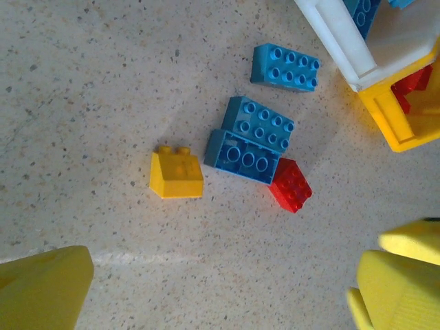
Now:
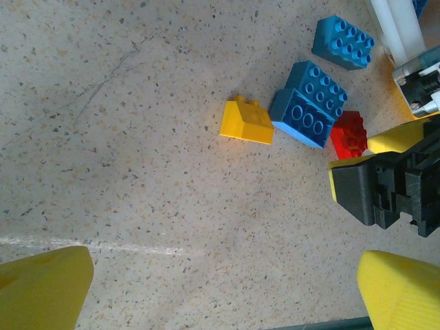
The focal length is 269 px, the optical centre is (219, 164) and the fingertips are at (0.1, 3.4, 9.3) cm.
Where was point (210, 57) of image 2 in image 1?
[125, 109]
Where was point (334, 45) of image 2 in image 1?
[270, 75]
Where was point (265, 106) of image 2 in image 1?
[200, 148]
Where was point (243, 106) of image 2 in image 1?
[167, 160]
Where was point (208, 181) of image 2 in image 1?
[143, 236]
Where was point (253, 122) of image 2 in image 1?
[177, 178]
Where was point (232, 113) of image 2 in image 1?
[156, 167]
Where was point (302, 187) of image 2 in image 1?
[256, 221]
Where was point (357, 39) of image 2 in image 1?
[298, 64]
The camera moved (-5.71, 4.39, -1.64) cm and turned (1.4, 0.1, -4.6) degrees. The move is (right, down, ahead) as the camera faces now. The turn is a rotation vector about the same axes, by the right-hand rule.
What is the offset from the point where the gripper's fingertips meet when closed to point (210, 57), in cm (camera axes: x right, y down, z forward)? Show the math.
In image 1: (125, 109)
Lens distortion: small
Corrected for the turn = (125, 109) rotated by (-1.4, -0.1, 4.6) degrees = (129, 108)
Shift in x = 129 − 210 = -81 px
Pixels from centre = 129 − 219 = -90 px
Depth = (focal length × move right − pixels from centre × move ahead) / shift = (269 × (-5.71) − (-90) × (-1.64)) / (-81) = (-1535.99 − 147.6) / (-81) = -1683.59 / (-81) = 20.8 cm
Right of the camera = (x − centre x) × depth / focal length = (210 − 219) × 20.8 / 269 = -0.7 cm
Down from the camera = (y − centre y) × depth / focal length = (57 − 164) × 20.8 / 269 = -8.3 cm
Offset = (right, down, depth) − fingertips = (-0.7, -8.3, 20.8) − (0.1, 3.4, 9.3) = (-0.8, -11.7, 11.5) cm
Between the fingers? no
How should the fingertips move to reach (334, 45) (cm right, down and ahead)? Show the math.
In image 1: (270, 75)
Lens distortion: small
Corrected for the turn = (270, 75) rotated by (-1.4, -0.1, 4.6) degrees = (276, 87)
Shift in x = 276 − 334 = -58 px
Pixels from centre = 276 − 219 = 57 px
Depth = (focal length × move right − pixels from centre × move ahead) / shift = (269 × (-5.71) − 57 × (-1.64)) / (-58) = (-1535.99 − (-93.48)) / (-58) = -1442.51 / (-58) = 24.9 cm
Right of the camera ≈ 10.8 cm
Down from the camera ≈ -11.3 cm
Offset = (right, down, depth) − fingertips = (10.8, -11.3, 24.9) − (0.1, 3.4, 9.3) = (10.7, -14.7, 15.6) cm
Between the fingers? no
